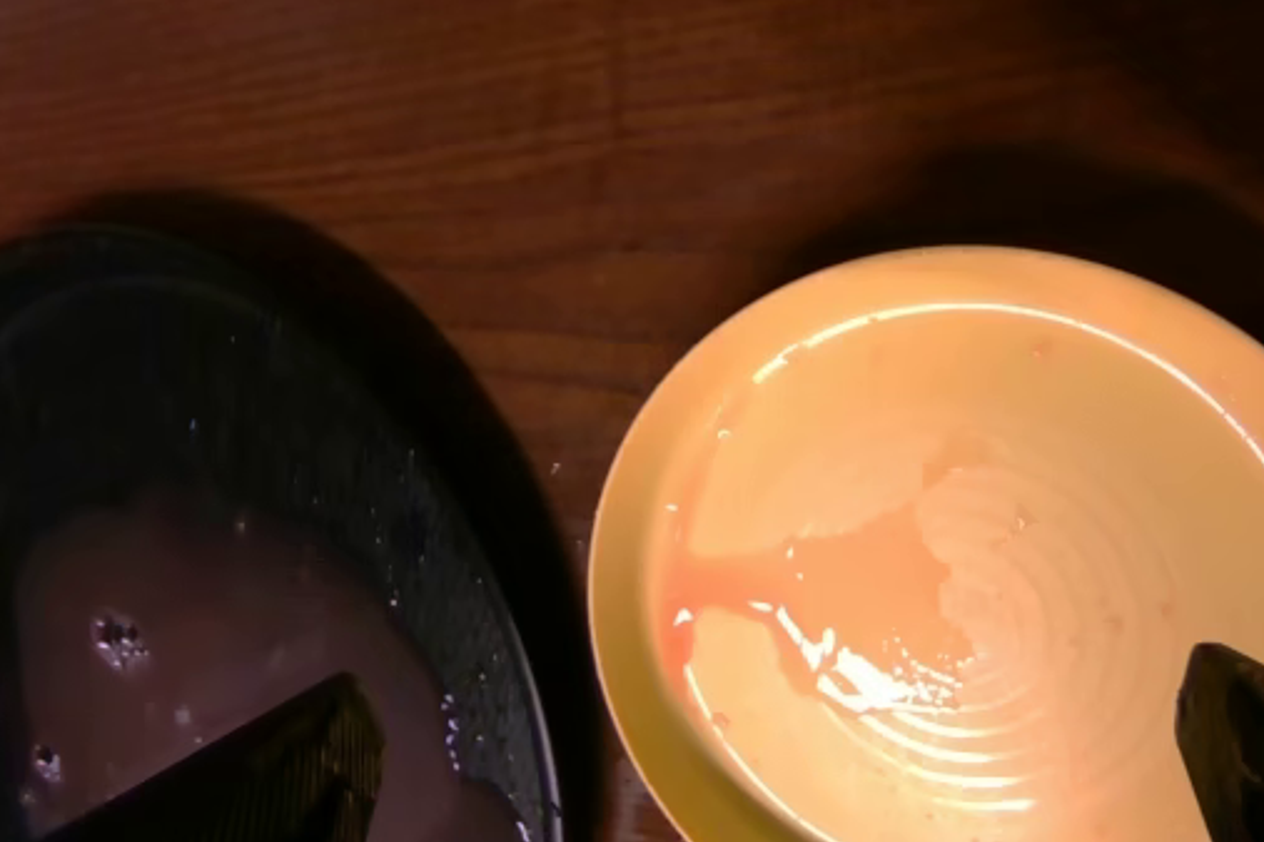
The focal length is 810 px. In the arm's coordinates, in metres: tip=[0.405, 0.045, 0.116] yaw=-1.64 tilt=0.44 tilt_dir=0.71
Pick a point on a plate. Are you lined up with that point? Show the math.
Plate: at (1015, 559)
Where the gripper would land: (901, 516)
Error right in the picture ≈ 0.028 m
Error up in the picture ≈ -0.009 m
Picture right, in the arm's axes = (cos(yaw), sin(yaw)) = (cos(-1.64), sin(-1.64)) = (-0.069, -0.998)
Picture up, in the arm's axes = (-sin(yaw), cos(yaw)) = (0.998, -0.069)
Move = error right * picture right + error up * picture up = 0.028 * (-0.069, -0.998) + (-0.009) * (0.998, -0.069) = (-0.011, -0.027) m
Goal = tip + move = (0.405, 0.045) + (-0.011, -0.027) = (0.394, 0.018) m
Distance to move = sqrt((-0.011)^2 + (-0.027)^2) = 0.029 m
Lined up (within 0.02 m)? 0.029 >= 0.02, so no
